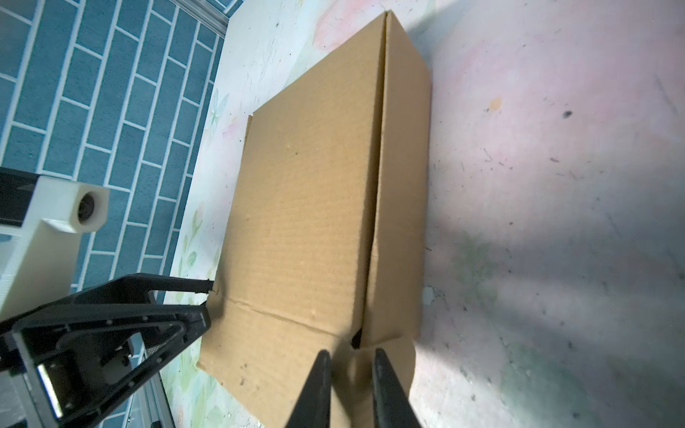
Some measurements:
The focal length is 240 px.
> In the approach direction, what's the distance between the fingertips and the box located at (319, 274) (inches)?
1.1 inches
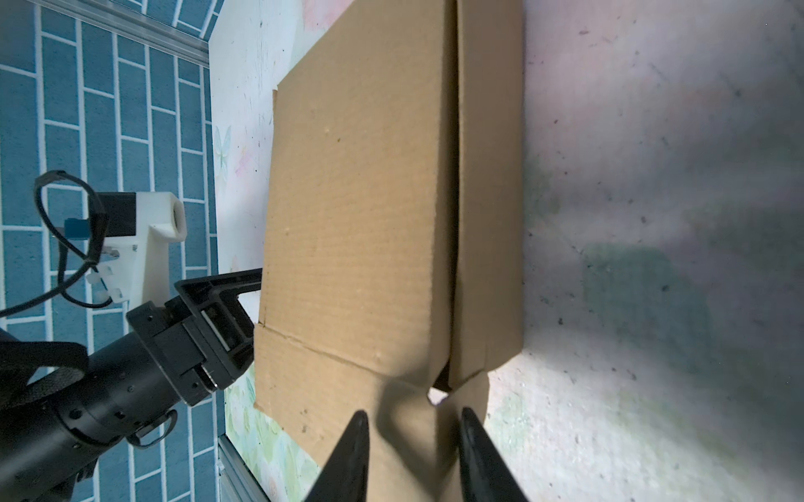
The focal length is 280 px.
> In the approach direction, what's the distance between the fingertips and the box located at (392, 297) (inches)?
0.7 inches
